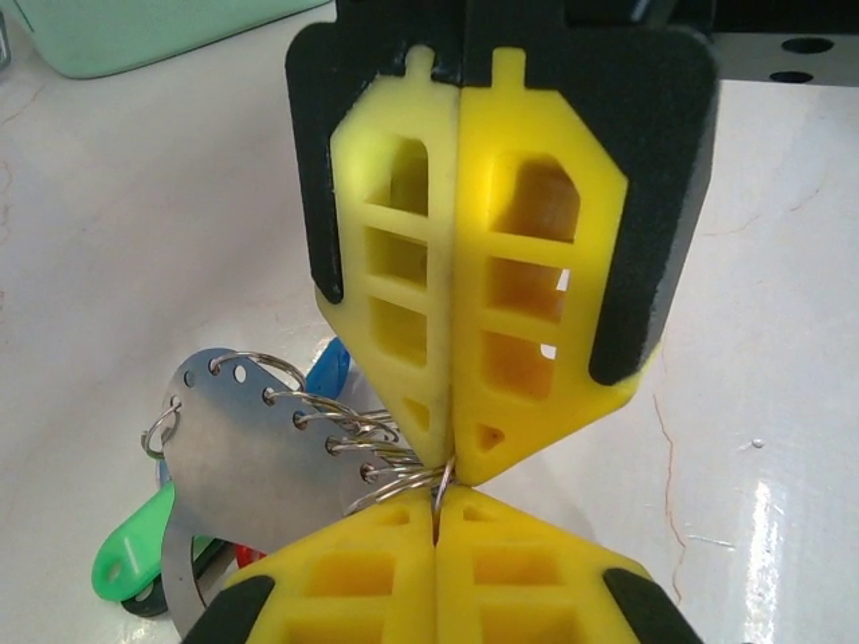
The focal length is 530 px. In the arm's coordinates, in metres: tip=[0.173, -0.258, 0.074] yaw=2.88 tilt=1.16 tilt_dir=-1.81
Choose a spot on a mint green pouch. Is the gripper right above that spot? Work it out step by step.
Mint green pouch: pixel (87, 39)
Going straight down, the gripper lands at: (439, 517)
Offset right in the picture ≈ -0.217 m
Offset up in the picture ≈ 0.311 m
Picture right, in the arm's axes = (cos(yaw), sin(yaw)) = (cos(2.88), sin(2.88)) = (-0.966, 0.259)
Picture up, in the arm's axes = (-sin(yaw), cos(yaw)) = (-0.259, -0.966)
Move = offset right × picture right + offset up × picture up = -0.217 × (-0.966, 0.259) + 0.311 × (-0.259, -0.966) = (0.129, -0.357) m
Goal = tip + move = (0.173, -0.258) + (0.129, -0.357) = (0.302, -0.615) m
Distance to move = √(0.129² + (-0.357)²) = 0.380 m
Lined up (within 0.02 m)? 0.380 ≥ 0.02, so no
